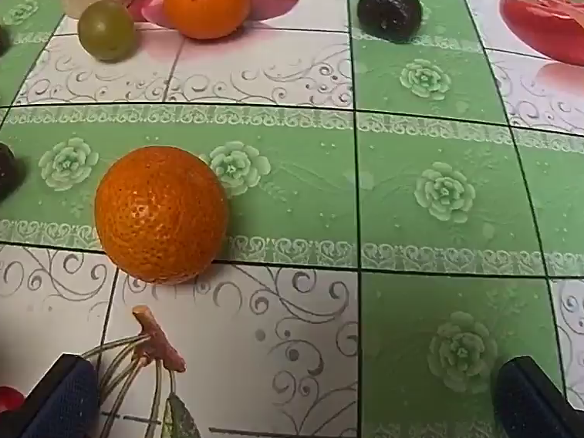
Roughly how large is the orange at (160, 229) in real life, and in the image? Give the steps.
True span ≈ 3.4 cm
Endpoints: (160, 146), (160, 283)
Apparent span = 283 − 146 = 137 px
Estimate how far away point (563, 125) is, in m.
0.16
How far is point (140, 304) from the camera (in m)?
0.12
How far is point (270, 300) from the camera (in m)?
0.12
